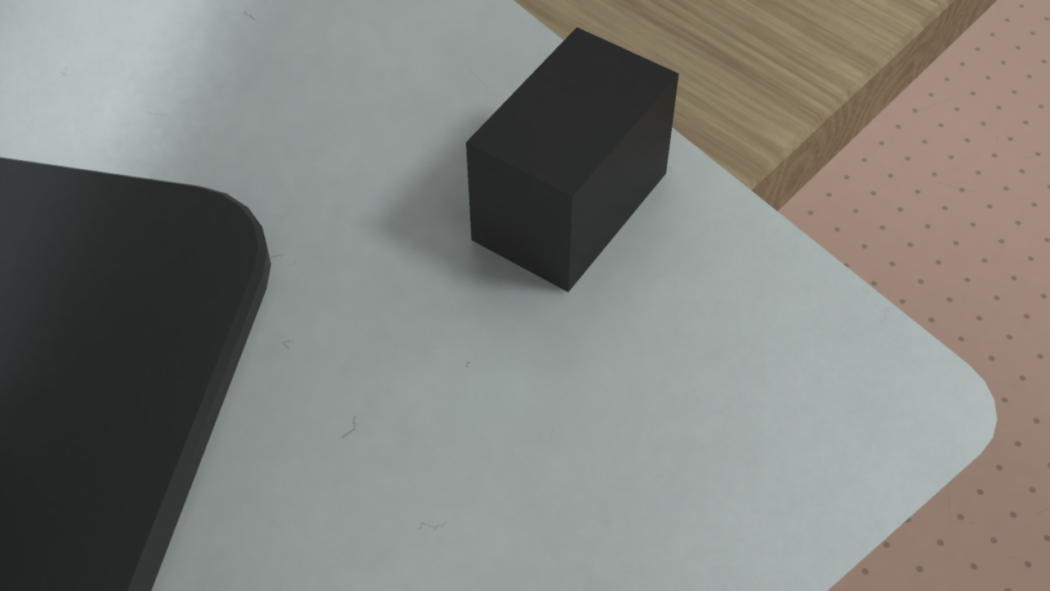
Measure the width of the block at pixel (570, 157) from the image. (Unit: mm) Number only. 64
